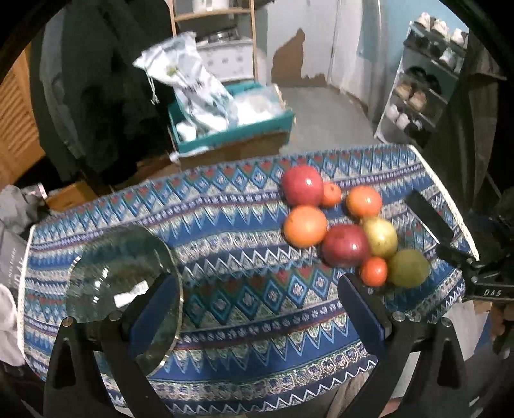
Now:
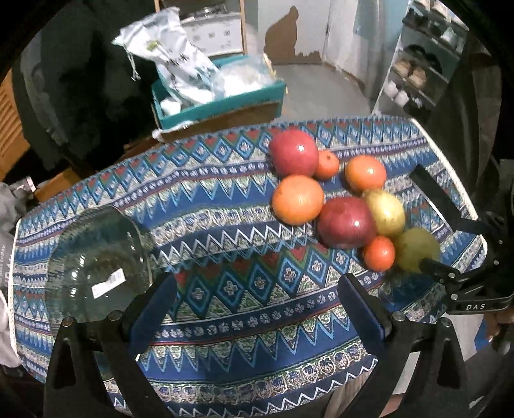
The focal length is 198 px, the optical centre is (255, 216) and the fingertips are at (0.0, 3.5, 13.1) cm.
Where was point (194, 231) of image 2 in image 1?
[218, 252]
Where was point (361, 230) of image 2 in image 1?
[358, 252]
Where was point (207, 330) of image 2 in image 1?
[228, 334]
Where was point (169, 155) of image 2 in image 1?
[191, 181]
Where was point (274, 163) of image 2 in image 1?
[286, 194]
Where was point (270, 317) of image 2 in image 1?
[281, 324]
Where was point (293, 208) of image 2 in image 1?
[301, 233]
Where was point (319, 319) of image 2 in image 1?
[321, 326]
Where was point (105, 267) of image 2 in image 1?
[129, 278]
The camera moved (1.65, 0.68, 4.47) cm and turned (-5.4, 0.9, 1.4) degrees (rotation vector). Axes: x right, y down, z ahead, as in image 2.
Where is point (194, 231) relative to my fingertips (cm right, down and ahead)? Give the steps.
In image 1: (218, 252)
Lens distortion: small
Without the rotation = (218, 252) rotated by (5.4, -0.9, -1.4) degrees = (216, 234)
Disparity in x = 216 − 194 = 22 px
Pixels from centre = 216 − 255 = -39 px
Depth = (focal length × move right − pixels from centre × move ahead) ÷ disparity = (198 × 1.65 − (-39) × 4.47) ÷ 22 = (326.7 − (-174.33)) ÷ 22 = 501.03 ÷ 22 = 22.8 cm
Right of the camera ≈ -7.3 cm
Down from the camera ≈ 1.8 cm
Offset = (right, down, depth) − fingertips = (-7.3, 1.8, 22.8) − (0.0, 3.5, 13.1) = (-7.3, -1.7, 9.7) cm
Would closing now pinch that exact spot? no
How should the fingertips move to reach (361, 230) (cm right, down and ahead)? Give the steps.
In image 1: (358, 252)
Lens distortion: too large to triangulate
Depth by eye ≈ 19.8 cm
Right of the camera ≈ 11.8 cm
Down from the camera ≈ 1.5 cm
Offset = (right, down, depth) − fingertips = (11.8, 1.5, 19.8) − (0.0, 3.5, 13.1) = (11.8, -2.0, 6.7) cm
Would closing now pinch that exact spot? no
